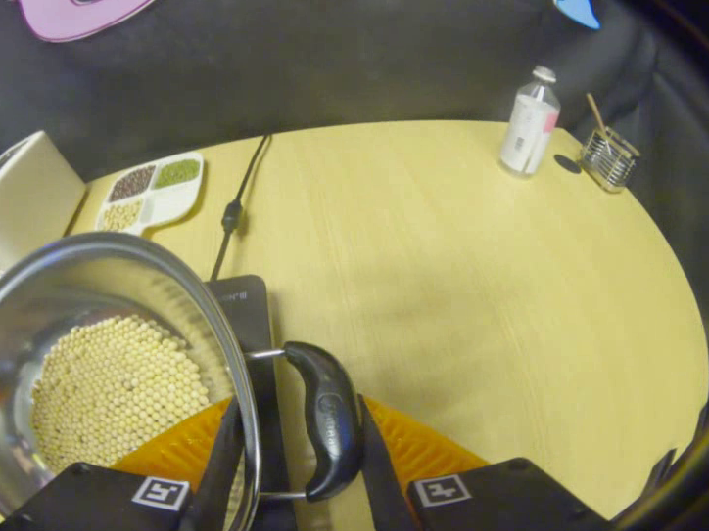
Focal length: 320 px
the round wooden table at (500, 309) depth ... 10.7 inches
d(the black induction cooktop at (246, 304), the steel pot at (79, 280)) ... 4.9 inches
dist the surface at (261, 274) to the round wooden table at (500, 309) ... 9.1 inches
how much farther the small bottle at (530, 123) is than the black induction cooktop at (246, 304) ... 5.0 inches
the small bottle at (530, 123) distance from the surface at (101, 148) ... 25.2 inches
lens-to-surface at (101, 148) distance ... 13.9 inches
farther target (the surface at (540, 133), the steel pot at (79, 280)) ... The surface at (540, 133)
depth to the surface at (135, 201) ... 12.4 inches
